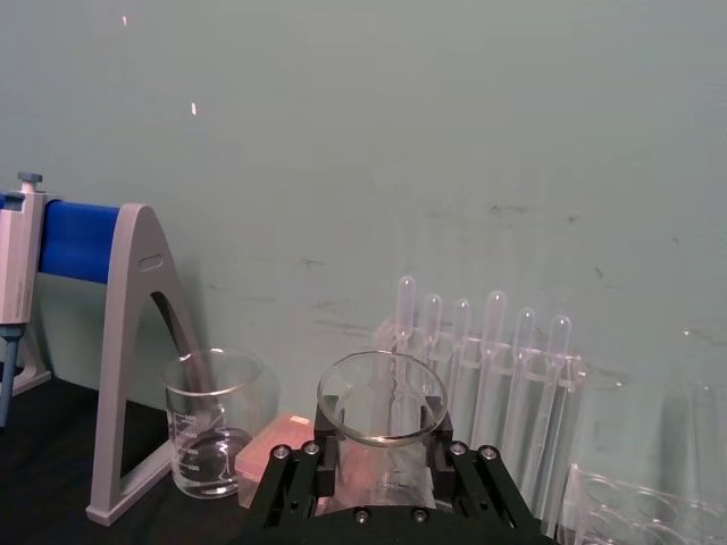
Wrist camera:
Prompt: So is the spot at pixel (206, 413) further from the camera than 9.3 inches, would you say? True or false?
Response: true

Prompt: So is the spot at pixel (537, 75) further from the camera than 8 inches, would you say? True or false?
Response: true

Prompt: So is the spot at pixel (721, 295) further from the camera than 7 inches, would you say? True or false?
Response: true

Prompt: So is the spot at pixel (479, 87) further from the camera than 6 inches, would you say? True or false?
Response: true

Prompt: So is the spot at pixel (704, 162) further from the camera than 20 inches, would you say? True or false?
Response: false

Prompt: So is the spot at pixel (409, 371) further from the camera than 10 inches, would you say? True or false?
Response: false

